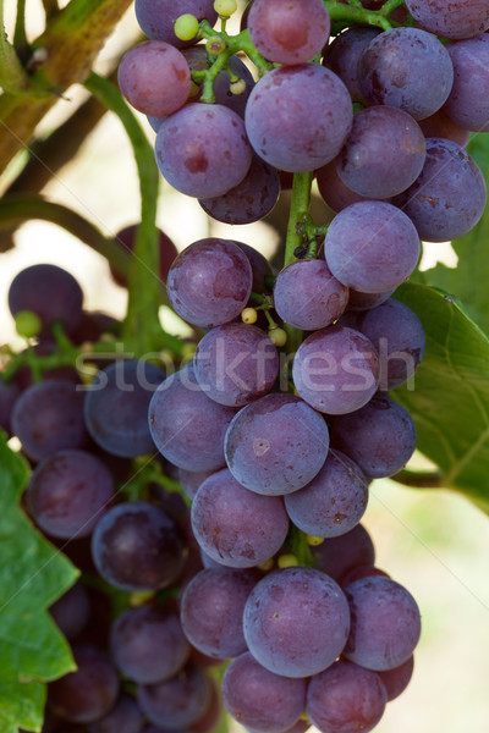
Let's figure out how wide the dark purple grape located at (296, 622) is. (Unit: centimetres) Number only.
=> 1.8
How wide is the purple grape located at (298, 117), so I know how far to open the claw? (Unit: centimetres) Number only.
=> 1.6
